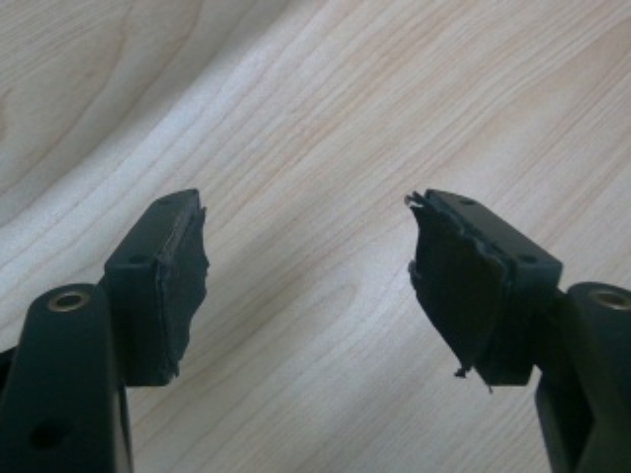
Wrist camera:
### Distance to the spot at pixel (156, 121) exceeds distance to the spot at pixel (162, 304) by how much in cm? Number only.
7.3

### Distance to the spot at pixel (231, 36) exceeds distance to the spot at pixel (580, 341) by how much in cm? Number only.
9.1

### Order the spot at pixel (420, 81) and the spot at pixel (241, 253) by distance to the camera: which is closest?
spot at pixel (241, 253)

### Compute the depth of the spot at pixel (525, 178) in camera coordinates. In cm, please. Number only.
18.1

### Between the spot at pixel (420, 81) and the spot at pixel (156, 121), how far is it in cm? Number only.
10.5

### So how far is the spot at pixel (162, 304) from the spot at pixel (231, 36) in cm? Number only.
12.2

